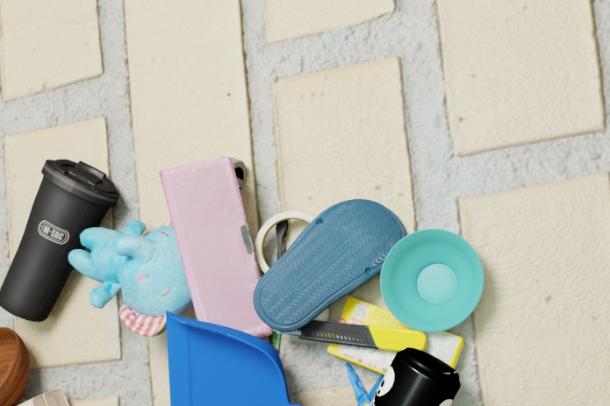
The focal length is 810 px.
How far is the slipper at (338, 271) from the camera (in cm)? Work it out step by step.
Edges: (257, 314), (392, 212)
Real size across the line of sight ≈ 20.6 cm
Size in the image = √((392 − 257)² + (314 − 212)²) = 169 px
Depth = focal length × real size / size in the image = 810 × 20.6 / 169 = 98.7 cm
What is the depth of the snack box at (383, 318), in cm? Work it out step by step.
Edges: (338, 320), (457, 364)
Real size across the line of sight ≈ 15.4 cm
Size in the image = √((457 − 338)² + (364 − 320)²) = 127 px
Depth = focal length × real size / size in the image = 810 × 15.4 / 127 = 98.2 cm
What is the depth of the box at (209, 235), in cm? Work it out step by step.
Edges: (217, 158), (249, 335)
Real size across the line of sight ≈ 22.4 cm
Size in the image = √((249 − 217)² + (335 − 158)²) = 180 px
Depth = focal length × real size / size in the image = 810 × 22.4 / 180 = 100.8 cm
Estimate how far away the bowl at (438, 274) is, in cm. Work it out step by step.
Edges: (379, 281), (484, 281)
Real size across the line of sight ≈ 12.5 cm
Size in the image = 484 − 379 = 105 px
Depth = focal length × real size / size in the image = 810 × 12.5 / 105 = 96.4 cm
